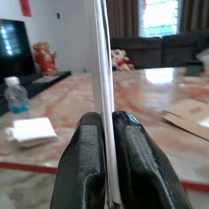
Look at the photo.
Tell me the depth offset from the spot at pixel (28, 155) to the spot at pixel (190, 115).

6.1cm

Camera distance of the spot at pixel (120, 171)?

6.4cm

checking depth order, the spot at pixel (162, 126) or the spot at pixel (178, 146) nearer the camera?

The spot at pixel (178, 146)

